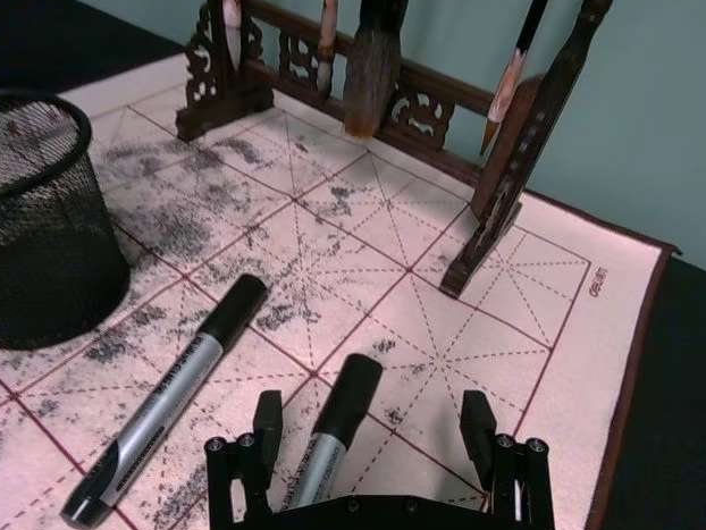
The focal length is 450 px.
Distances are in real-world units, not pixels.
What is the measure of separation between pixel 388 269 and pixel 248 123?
0.209m

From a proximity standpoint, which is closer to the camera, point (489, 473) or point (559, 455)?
point (489, 473)

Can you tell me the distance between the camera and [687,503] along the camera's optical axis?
208 mm

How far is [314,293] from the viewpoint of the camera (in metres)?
0.274

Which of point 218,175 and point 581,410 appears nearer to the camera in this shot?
point 581,410

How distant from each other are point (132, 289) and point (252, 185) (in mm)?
123

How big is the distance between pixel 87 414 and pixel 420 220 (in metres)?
0.241

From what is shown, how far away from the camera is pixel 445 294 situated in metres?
0.288

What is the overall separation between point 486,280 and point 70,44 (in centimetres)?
49.2

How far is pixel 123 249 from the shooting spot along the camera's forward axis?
27.9 centimetres

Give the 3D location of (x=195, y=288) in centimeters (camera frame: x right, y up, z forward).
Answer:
(-9.3, -1.4, 26.4)

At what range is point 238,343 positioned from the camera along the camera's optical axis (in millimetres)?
244

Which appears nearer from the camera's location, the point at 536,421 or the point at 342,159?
the point at 536,421

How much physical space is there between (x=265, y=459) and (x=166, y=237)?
19.8 centimetres

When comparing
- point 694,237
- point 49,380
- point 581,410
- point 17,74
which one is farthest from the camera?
point 17,74

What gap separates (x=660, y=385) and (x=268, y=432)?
9.13 inches

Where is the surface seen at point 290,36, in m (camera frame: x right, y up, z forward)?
(-0.045, 0.164, 0.319)

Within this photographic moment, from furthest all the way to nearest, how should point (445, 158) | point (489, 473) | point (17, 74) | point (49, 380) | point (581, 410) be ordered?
1. point (17, 74)
2. point (445, 158)
3. point (581, 410)
4. point (49, 380)
5. point (489, 473)

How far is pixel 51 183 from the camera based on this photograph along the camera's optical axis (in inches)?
7.15

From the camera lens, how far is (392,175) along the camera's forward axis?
14.81 inches

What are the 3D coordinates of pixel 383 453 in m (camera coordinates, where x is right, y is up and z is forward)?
(0.014, -0.090, 0.212)

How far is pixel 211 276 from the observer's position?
273 mm

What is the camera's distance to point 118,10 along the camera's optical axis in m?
0.553
